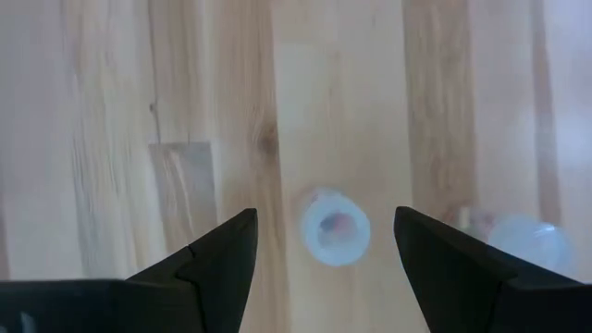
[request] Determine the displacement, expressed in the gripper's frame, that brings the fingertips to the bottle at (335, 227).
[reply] Right 0.014 m, down 0.049 m and forward 0.079 m
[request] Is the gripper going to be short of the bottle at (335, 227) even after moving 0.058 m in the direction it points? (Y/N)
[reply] Y
